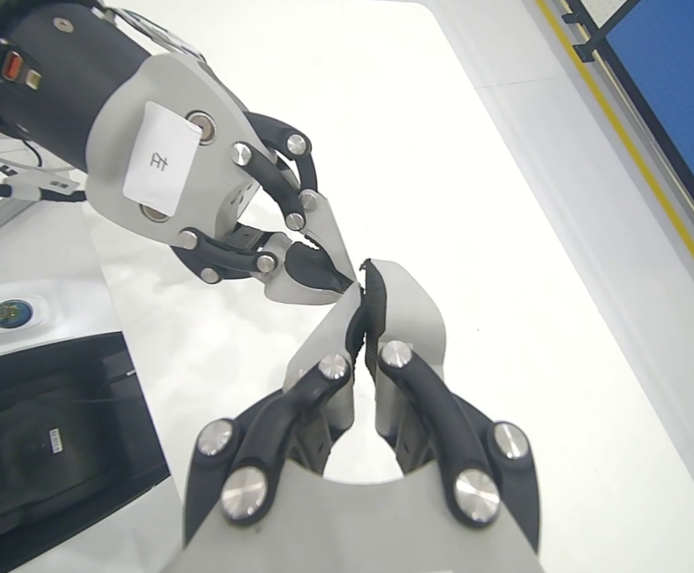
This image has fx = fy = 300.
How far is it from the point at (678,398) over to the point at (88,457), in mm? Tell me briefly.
The point at (678,398) and the point at (88,457) are 1908 mm apart.
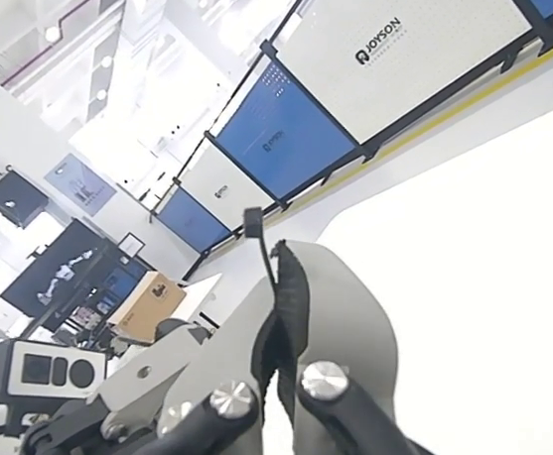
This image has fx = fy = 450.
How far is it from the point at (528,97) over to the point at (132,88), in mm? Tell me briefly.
The point at (528,97) and the point at (132,88) are 4888 mm apart.
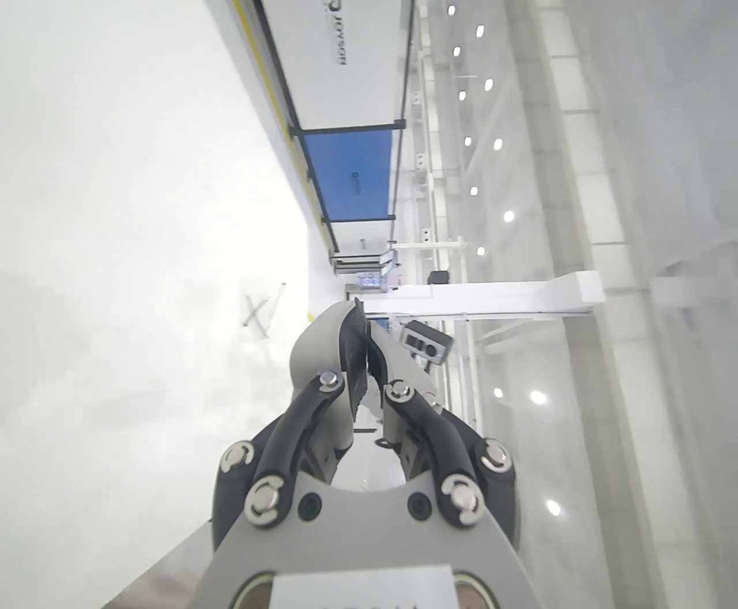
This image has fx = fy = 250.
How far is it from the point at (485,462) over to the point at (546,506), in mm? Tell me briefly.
The point at (485,462) and the point at (546,506) are 3694 mm apart.
